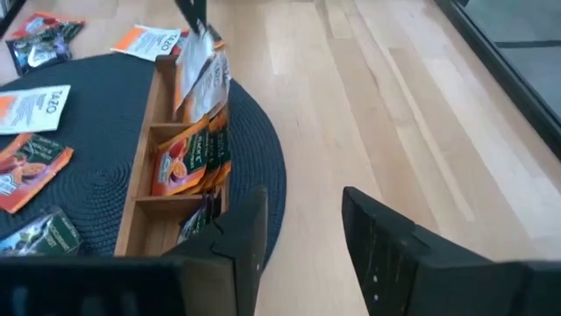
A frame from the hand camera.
fingertip distance (the red Ahmad Tea sachet at pixel 33,157) ... 32.3cm
